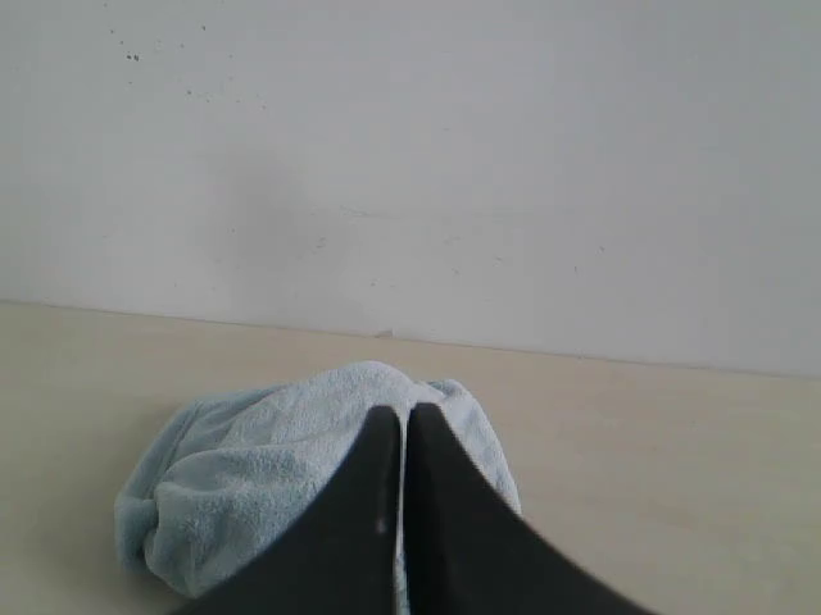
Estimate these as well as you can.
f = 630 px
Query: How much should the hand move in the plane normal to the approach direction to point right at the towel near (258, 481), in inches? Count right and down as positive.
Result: [-3.0, 5.5]
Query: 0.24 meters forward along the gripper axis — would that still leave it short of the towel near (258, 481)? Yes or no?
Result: No.
